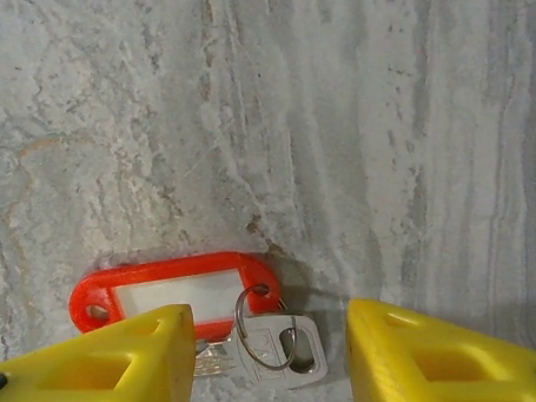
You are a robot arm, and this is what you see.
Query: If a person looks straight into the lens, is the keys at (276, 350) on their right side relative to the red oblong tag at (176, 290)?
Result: no
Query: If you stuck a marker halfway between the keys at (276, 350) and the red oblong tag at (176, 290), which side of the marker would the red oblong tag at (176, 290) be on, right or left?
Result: left
